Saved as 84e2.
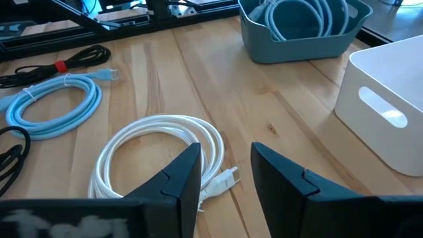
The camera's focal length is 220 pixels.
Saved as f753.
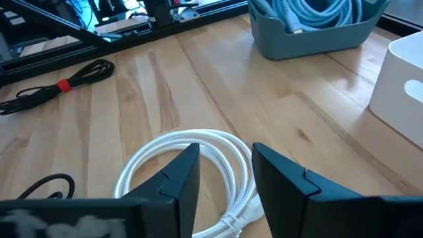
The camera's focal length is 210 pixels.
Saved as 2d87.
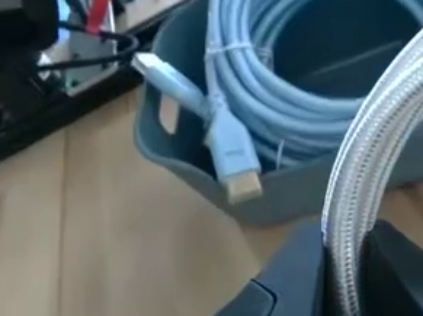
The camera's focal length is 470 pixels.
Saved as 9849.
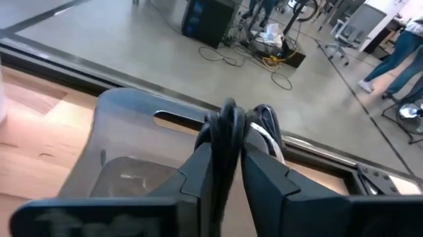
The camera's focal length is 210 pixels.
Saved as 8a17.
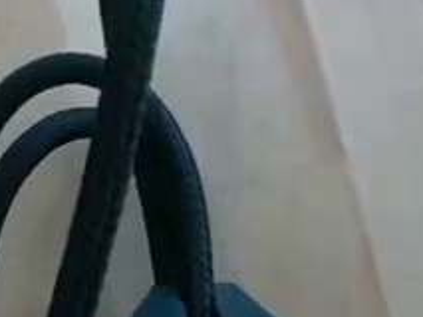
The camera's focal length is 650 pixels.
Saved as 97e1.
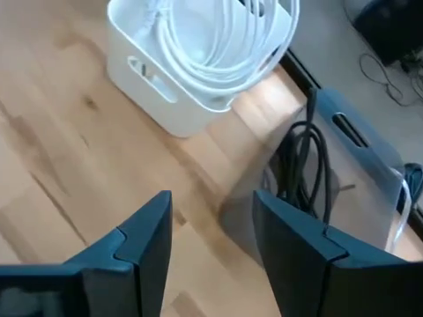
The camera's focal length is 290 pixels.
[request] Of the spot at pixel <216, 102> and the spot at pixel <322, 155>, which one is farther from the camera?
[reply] the spot at pixel <322, 155>
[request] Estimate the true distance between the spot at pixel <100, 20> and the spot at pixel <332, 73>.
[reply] 206.1 centimetres
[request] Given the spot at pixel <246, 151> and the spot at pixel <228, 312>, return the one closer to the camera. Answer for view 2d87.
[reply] the spot at pixel <228, 312>
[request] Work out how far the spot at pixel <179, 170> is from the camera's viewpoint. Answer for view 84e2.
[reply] 7.6 centimetres
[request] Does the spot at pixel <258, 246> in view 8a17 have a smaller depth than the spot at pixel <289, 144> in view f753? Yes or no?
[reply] yes
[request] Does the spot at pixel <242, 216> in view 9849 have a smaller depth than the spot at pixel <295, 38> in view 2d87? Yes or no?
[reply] yes
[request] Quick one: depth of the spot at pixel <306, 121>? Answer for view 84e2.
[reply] 29.7 centimetres
